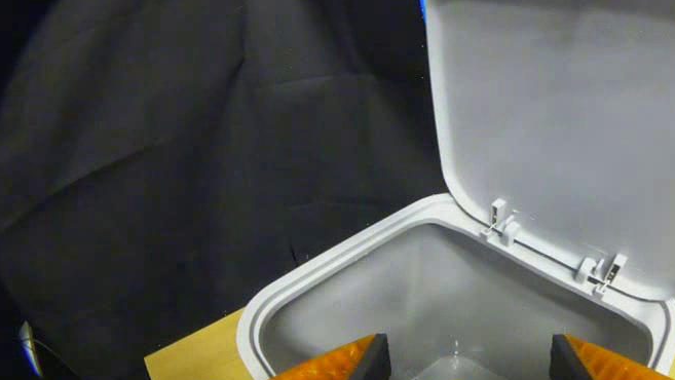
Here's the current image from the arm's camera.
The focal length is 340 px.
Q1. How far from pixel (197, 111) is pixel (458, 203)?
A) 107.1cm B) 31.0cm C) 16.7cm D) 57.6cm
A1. D

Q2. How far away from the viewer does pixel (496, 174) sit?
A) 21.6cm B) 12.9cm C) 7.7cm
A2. A

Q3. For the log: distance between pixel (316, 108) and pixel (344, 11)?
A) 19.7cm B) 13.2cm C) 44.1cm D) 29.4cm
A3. A

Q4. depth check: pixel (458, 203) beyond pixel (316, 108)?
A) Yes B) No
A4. B

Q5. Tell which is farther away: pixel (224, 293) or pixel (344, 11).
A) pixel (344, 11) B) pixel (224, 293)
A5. B

